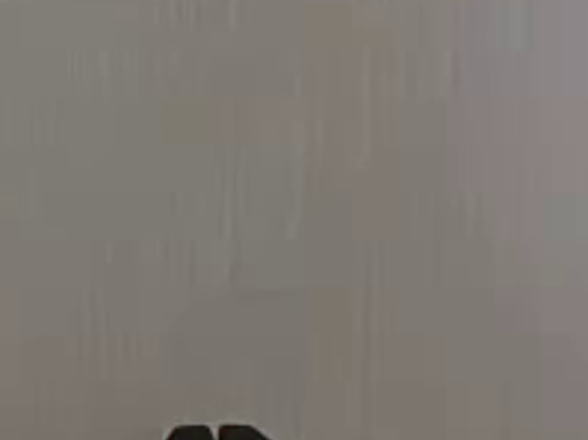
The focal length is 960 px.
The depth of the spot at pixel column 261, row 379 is 114 millimeters.
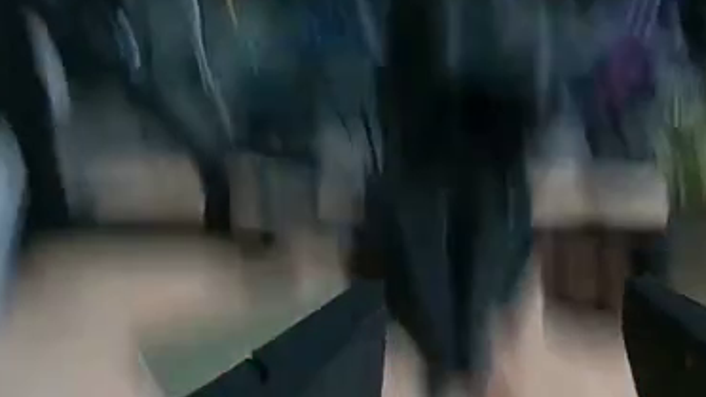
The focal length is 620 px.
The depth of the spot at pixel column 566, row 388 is 451 millimeters.
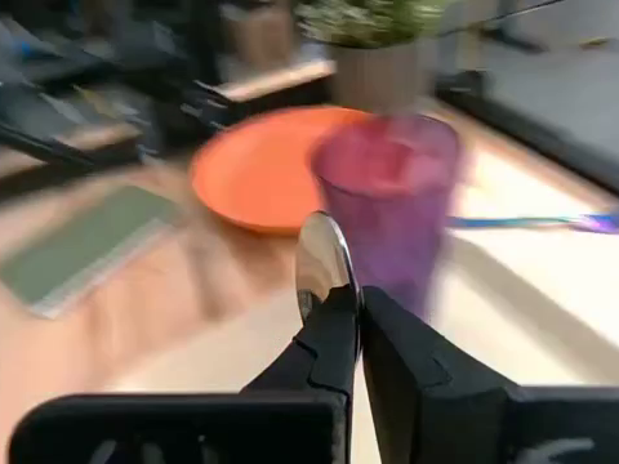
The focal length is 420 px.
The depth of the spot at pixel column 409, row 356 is 68 millimeters.
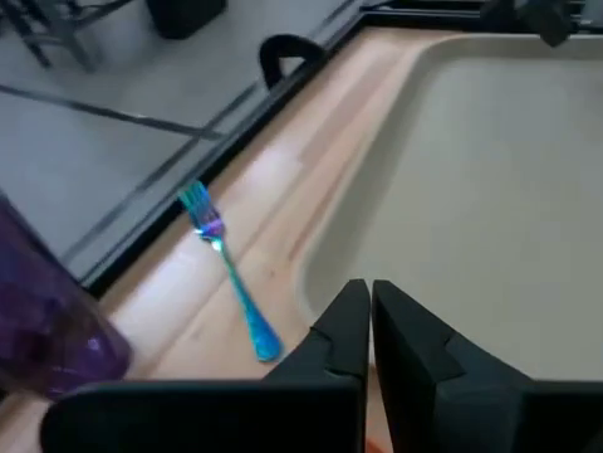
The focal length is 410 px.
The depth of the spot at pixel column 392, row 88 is 499 millimeters.
